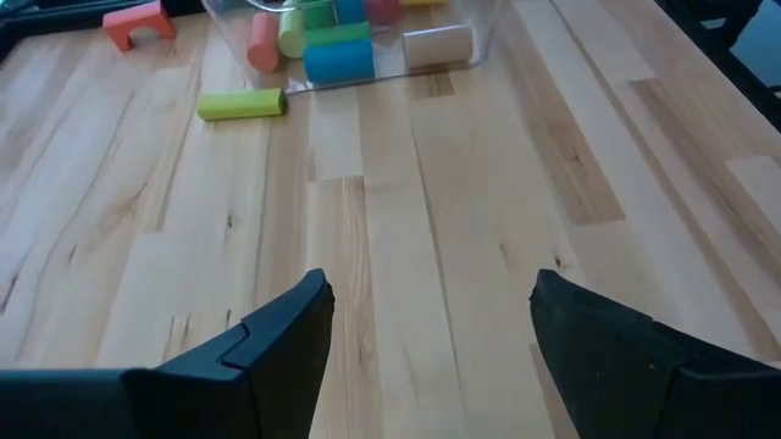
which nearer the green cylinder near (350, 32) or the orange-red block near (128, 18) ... green cylinder
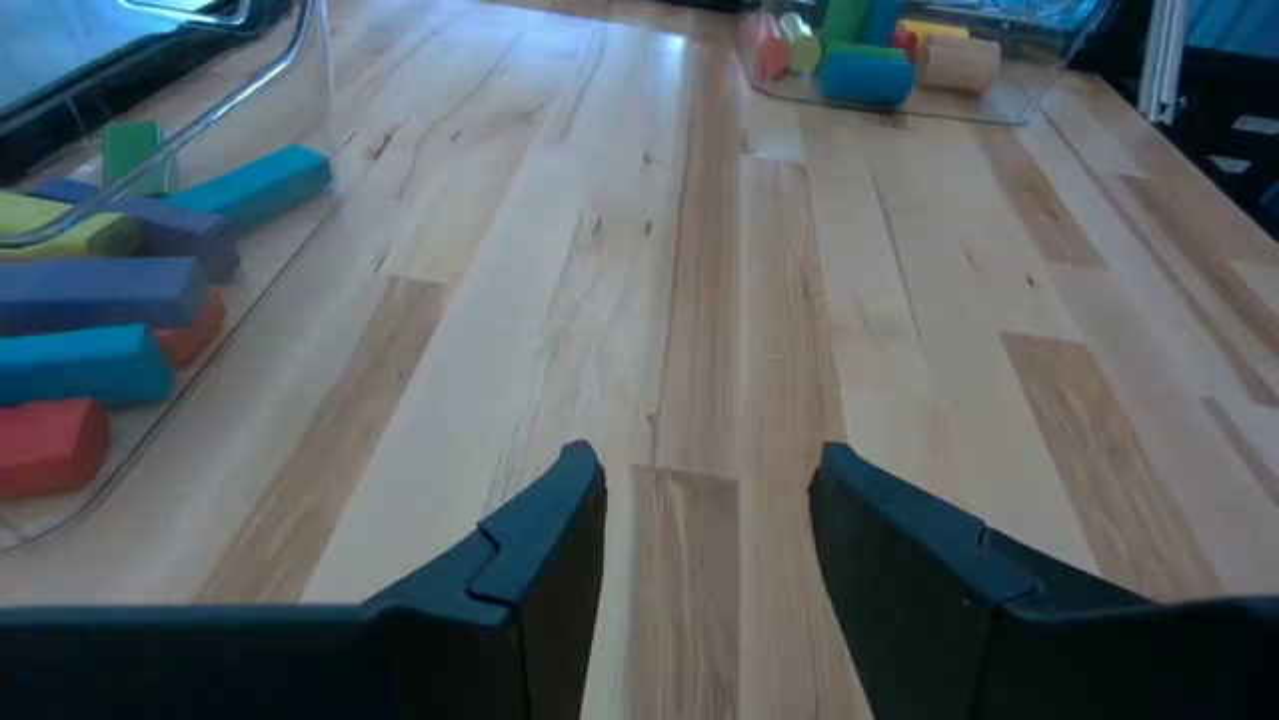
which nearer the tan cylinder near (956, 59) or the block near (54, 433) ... block
